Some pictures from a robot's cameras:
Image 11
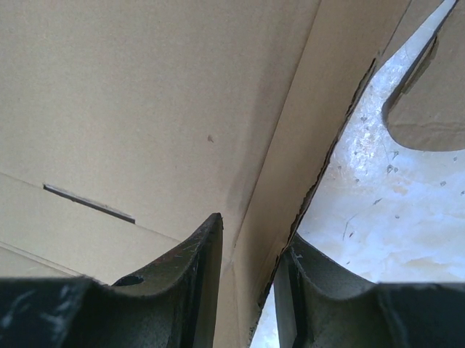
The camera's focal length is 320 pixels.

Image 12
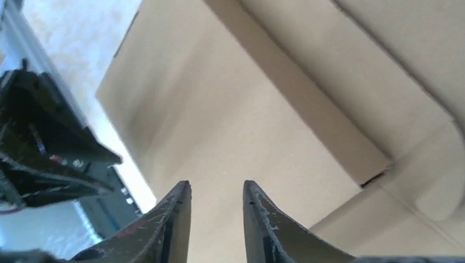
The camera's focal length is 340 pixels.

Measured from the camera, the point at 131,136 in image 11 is 6in away.
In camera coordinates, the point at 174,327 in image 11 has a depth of 2in.
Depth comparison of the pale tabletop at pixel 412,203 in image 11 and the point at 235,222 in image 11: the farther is the point at 235,222 in image 11.
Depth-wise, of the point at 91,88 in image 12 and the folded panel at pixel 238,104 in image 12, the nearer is the folded panel at pixel 238,104 in image 12.
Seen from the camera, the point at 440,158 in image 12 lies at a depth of 10in.
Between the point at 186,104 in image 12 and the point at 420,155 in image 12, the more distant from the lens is the point at 186,104 in image 12.
